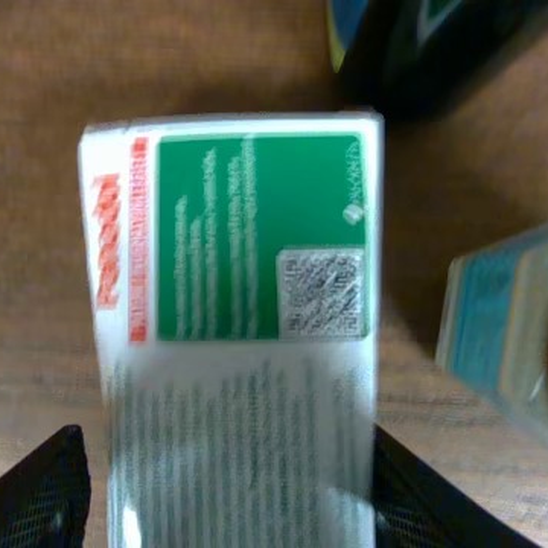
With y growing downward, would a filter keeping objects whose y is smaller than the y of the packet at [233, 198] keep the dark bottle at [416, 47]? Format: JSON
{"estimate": "yes"}
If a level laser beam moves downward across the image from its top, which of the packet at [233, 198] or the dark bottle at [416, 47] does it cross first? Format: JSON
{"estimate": "the dark bottle"}
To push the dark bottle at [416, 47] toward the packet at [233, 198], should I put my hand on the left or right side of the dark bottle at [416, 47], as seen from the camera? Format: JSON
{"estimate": "right"}
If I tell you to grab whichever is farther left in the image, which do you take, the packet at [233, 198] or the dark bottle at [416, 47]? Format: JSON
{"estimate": "the packet"}
